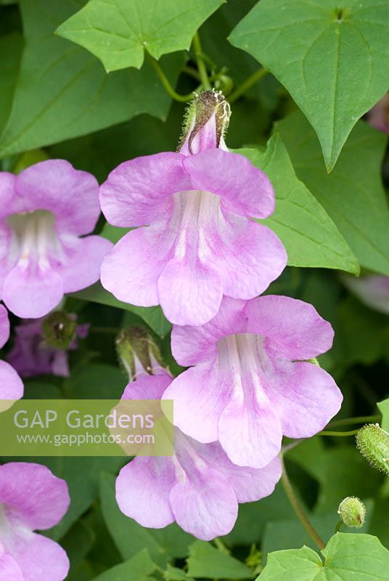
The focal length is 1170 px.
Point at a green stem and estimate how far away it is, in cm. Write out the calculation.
Pixel: (300, 508)
Opposite edges: (281, 456), (320, 549)
Span in the image = √((320 − 281)² + (549 − 456)²) = 101 px
Actual span ≈ 2.9 cm
Depth = focal length × actual span / span in the image = 1170 × 2.9 / 101 = 33.6 cm
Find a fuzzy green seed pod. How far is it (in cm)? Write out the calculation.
Pixel: (59, 330)
Opposite edges: (57, 348), (60, 311)
Span in the image = √((60 − 57)² + (348 − 311)²) = 37 px
Actual span ≈ 1.2 cm
Depth = focal length × actual span / span in the image = 1170 × 1.2 / 37 = 37.9 cm
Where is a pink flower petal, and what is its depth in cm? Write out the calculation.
Pixel: (232, 181)
Opposite edges: (188, 156), (273, 207)
Span in the image = √((273 − 188)² + (207 − 156)²) = 99 px
Actual span ≈ 2.4 cm
Depth = focal length × actual span / span in the image = 1170 × 2.4 / 99 = 28.4 cm
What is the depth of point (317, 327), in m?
0.29
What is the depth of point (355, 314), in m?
0.44
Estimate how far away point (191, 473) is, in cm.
31.6
